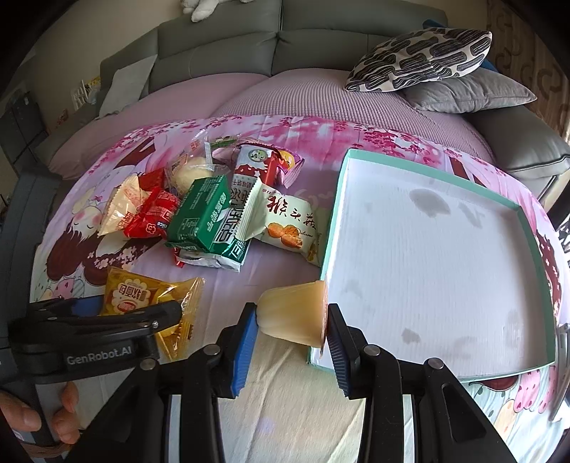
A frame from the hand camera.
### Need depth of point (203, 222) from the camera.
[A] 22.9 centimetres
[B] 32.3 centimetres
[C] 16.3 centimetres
C

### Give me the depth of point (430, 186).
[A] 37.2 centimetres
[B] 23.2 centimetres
B

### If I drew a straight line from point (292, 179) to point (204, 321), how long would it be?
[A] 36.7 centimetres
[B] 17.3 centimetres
B

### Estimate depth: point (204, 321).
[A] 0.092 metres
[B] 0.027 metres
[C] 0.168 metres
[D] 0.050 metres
C

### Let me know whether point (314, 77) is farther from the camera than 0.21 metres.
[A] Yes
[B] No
A

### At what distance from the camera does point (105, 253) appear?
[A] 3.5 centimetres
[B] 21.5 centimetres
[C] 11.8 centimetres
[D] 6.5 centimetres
B

